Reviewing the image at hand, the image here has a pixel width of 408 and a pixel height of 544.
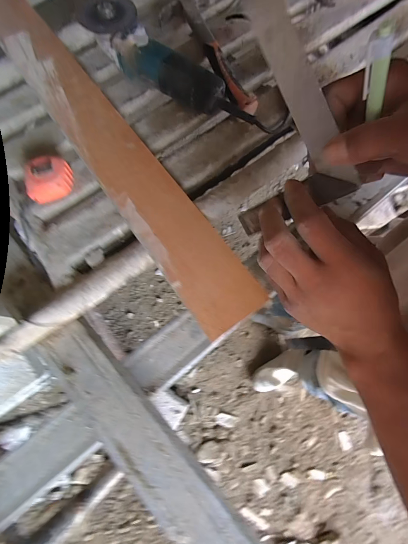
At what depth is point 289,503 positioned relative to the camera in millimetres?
1136

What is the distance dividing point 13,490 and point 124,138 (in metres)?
0.55

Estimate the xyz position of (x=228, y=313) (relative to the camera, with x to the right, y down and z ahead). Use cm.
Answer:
(3.3, 5.6, 36.4)

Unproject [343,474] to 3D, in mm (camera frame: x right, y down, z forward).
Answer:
(602, 871, 1159)

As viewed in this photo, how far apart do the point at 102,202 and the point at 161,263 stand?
15.6 centimetres

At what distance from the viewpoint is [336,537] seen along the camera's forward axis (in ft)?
3.56

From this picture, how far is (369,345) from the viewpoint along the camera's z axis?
0.741ft

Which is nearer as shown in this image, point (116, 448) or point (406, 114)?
point (406, 114)

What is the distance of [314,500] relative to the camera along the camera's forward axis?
1.14 meters

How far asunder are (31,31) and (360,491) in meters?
1.83

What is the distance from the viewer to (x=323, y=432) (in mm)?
1181

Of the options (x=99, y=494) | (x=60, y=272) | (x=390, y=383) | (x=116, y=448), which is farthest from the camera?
(x=99, y=494)

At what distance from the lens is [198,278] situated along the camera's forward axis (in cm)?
37.5

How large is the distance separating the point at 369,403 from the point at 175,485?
261 millimetres

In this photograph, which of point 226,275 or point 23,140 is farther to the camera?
point 23,140

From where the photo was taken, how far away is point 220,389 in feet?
3.96

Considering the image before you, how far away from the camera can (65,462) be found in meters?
0.39

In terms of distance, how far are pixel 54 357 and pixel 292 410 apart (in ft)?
3.69

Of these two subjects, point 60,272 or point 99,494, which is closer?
point 60,272

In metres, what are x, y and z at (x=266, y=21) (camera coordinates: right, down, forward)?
(0.047, -0.186, 0.200)

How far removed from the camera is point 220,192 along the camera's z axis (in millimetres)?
427

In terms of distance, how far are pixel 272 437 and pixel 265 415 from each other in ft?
0.32

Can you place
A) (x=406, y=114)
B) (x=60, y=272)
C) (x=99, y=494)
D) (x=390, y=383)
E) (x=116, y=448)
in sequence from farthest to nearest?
(x=99, y=494) → (x=60, y=272) → (x=116, y=448) → (x=390, y=383) → (x=406, y=114)
